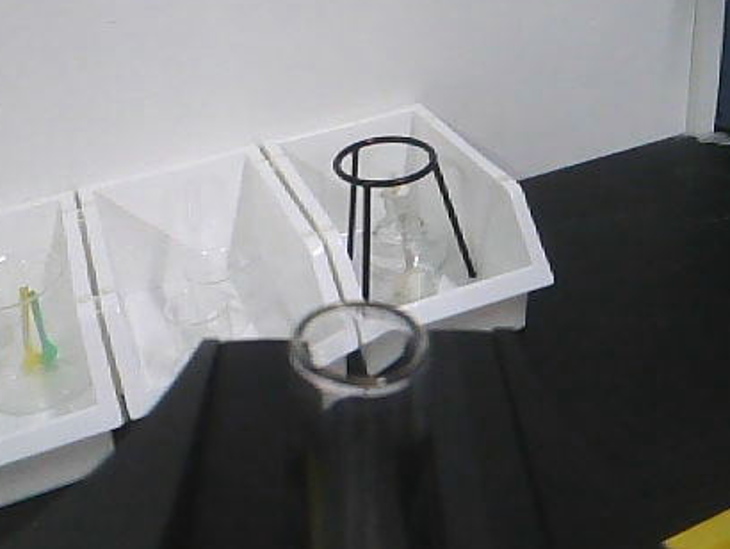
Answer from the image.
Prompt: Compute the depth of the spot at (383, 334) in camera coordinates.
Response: About 11.1 centimetres.

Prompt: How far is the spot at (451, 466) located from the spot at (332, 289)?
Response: About 53.0 centimetres.

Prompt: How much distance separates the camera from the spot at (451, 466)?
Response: About 8.7 centimetres.

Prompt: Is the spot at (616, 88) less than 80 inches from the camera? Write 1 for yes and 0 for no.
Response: 1

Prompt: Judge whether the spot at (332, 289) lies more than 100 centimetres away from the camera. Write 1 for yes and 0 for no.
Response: 0

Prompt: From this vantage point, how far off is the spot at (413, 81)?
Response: About 79.5 centimetres.

